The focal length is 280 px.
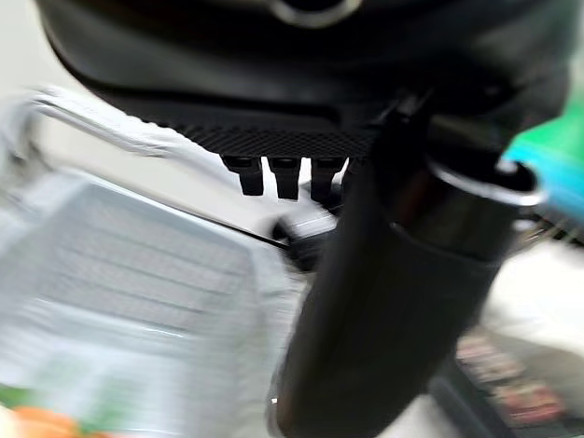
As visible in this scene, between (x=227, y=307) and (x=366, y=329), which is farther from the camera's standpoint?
(x=227, y=307)

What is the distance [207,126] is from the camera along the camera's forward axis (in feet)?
0.212

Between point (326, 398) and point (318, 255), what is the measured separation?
18.7 cm

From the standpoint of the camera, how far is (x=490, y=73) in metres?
0.043

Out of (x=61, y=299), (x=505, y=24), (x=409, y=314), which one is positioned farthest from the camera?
(x=61, y=299)

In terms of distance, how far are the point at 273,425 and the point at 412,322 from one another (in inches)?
2.91

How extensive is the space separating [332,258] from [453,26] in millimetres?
52

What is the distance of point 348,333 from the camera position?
0.226 ft

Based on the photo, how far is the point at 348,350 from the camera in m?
0.071

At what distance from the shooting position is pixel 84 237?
34.1 centimetres

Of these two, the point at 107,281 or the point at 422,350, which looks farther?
the point at 107,281

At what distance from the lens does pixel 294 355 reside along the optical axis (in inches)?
3.35

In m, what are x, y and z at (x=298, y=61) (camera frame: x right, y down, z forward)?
(0.001, -0.024, 0.045)

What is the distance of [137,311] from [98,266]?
0.249ft

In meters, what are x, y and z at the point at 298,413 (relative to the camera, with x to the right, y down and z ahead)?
(0.002, 0.062, 0.087)

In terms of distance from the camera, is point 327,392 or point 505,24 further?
point 327,392

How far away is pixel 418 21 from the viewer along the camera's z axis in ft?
0.127

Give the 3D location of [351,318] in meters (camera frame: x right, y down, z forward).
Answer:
(0.015, 0.024, 0.067)

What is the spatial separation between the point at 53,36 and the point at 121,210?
33.0 centimetres

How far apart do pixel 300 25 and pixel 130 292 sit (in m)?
0.411

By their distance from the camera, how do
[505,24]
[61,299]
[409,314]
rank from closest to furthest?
[505,24] → [409,314] → [61,299]

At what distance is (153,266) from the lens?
14.55 inches

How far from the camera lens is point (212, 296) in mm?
387
